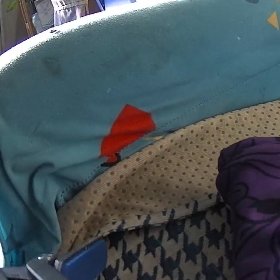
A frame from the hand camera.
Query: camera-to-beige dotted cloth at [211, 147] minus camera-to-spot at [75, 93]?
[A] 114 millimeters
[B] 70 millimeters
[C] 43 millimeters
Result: B
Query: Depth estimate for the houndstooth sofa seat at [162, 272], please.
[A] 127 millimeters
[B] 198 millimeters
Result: B
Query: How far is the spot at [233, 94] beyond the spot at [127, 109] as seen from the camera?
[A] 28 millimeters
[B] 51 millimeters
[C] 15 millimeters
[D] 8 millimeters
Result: B
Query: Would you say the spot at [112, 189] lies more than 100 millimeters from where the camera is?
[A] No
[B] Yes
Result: B
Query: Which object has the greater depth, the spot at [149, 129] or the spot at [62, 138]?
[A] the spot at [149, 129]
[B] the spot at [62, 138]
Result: A
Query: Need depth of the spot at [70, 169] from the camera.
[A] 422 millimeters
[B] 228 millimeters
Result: B
